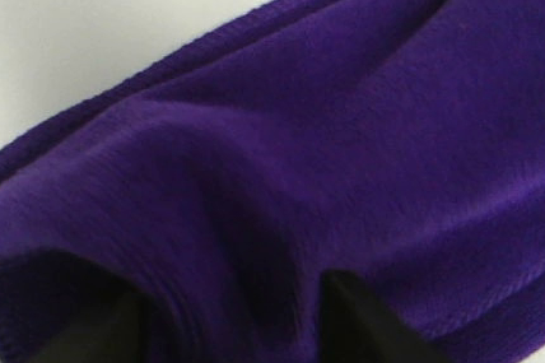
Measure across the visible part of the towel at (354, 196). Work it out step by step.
Physical size ~ 9.1 cm
Edges: (254, 10), (432, 340)
Size in pixels = sqrt((432 - 254)**2 + (340 - 10)**2) = 375 px
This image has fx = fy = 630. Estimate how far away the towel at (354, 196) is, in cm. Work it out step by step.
Distance = focal length * physical size / size in pixels = 630 * 9.1 / 375 = 15.3 cm
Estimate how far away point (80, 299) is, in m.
0.133
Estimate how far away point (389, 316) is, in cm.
9.8
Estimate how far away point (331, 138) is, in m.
0.147
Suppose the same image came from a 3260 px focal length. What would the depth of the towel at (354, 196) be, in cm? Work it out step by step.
Distance = focal length * physical size / size in pixels = 3260 * 9.1 / 375 = 79.1 cm
